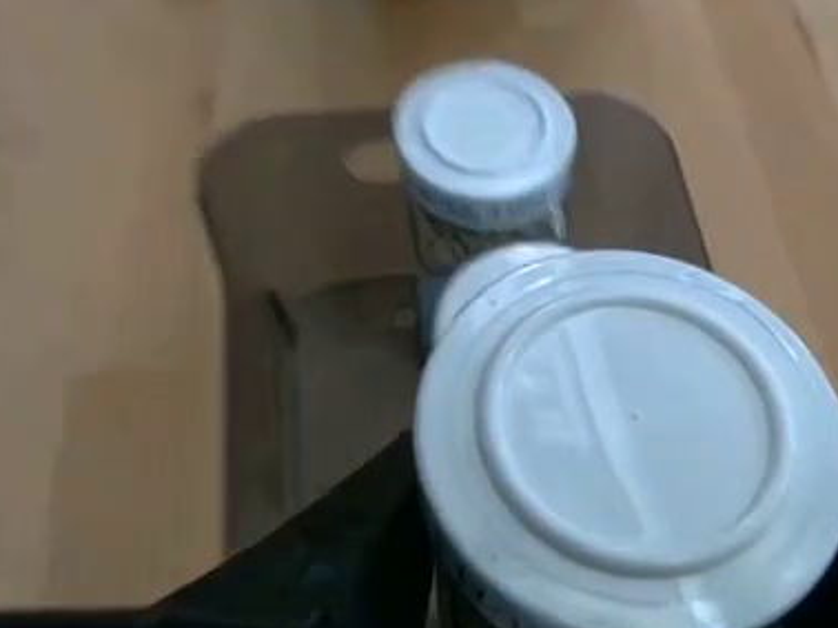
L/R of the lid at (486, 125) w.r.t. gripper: left
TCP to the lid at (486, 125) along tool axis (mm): 87
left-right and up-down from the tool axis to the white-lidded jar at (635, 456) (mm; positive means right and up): +1, +21
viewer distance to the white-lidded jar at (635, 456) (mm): 70
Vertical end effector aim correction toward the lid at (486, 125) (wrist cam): up
